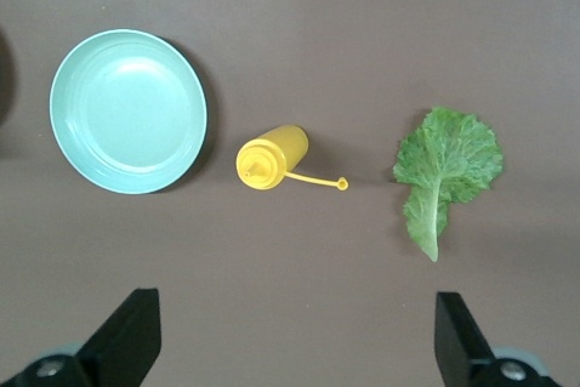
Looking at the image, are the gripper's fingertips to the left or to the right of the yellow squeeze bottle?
right
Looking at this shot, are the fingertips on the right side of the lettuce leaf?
no
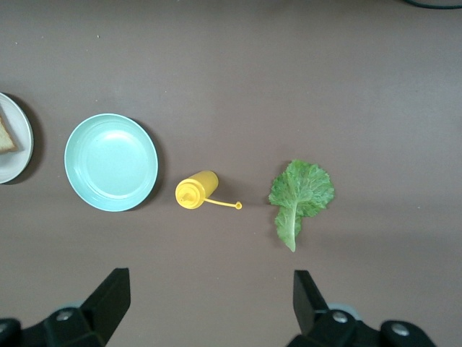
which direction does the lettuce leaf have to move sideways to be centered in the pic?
left
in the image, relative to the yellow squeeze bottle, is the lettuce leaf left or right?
right
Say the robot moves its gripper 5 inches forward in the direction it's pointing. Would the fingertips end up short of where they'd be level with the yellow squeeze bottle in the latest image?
yes
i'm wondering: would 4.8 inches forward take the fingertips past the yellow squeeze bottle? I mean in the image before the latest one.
no
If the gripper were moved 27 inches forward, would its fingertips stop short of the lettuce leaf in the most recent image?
no
